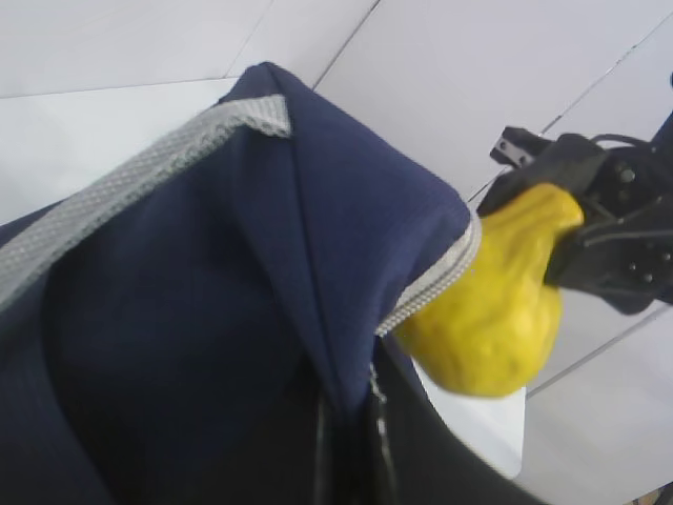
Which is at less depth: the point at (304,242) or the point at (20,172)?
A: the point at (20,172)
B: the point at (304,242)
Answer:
B: the point at (304,242)
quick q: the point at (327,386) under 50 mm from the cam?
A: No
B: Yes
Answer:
A: No
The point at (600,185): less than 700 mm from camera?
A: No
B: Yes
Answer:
B: Yes
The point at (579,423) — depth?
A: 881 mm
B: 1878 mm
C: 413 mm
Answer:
A: 881 mm
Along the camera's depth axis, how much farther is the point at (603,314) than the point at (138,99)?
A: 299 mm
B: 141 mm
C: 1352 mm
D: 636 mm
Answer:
A: 299 mm
